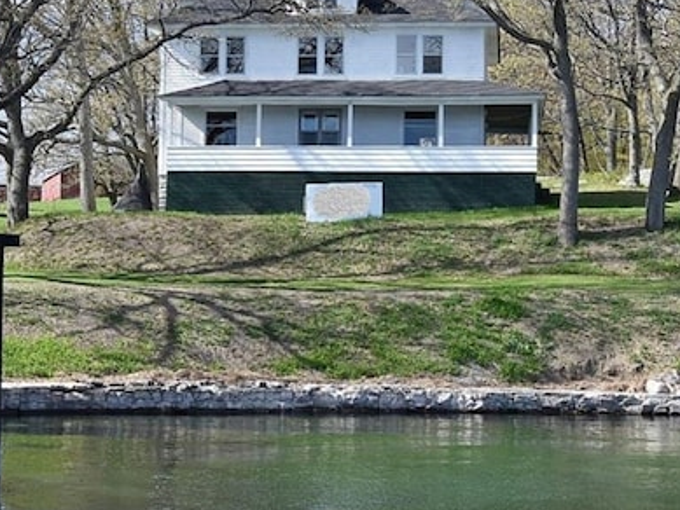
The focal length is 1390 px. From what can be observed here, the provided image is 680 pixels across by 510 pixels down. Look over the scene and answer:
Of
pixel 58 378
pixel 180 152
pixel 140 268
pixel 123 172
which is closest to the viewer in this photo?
pixel 58 378

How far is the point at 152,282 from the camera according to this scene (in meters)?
34.8

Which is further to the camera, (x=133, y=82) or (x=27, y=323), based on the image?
(x=133, y=82)

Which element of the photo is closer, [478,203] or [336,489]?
[336,489]

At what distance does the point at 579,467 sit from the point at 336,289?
13354mm

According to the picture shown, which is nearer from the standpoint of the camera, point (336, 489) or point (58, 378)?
point (336, 489)

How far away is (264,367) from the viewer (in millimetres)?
28417

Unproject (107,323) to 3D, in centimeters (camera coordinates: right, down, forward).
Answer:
(-483, 143, 2934)

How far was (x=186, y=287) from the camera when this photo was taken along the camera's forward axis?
3255cm

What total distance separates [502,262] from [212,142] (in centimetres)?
1280

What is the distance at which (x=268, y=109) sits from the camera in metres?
45.0

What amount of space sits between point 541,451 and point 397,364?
755cm

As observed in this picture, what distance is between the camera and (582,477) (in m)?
19.1

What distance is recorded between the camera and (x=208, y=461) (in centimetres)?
2023

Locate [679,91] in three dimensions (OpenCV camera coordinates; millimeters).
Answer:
(9241, -4456, 37391)

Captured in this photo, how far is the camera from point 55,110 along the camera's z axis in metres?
55.7

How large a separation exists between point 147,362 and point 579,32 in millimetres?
28658

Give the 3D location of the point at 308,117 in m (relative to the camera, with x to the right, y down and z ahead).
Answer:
(-1.02, -4.44, 45.03)

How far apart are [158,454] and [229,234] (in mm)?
18719

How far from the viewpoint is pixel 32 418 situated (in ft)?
81.4

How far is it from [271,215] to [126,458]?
71.9ft

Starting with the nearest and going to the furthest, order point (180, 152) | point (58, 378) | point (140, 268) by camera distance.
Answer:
point (58, 378)
point (140, 268)
point (180, 152)

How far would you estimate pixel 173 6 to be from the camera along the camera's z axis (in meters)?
42.3
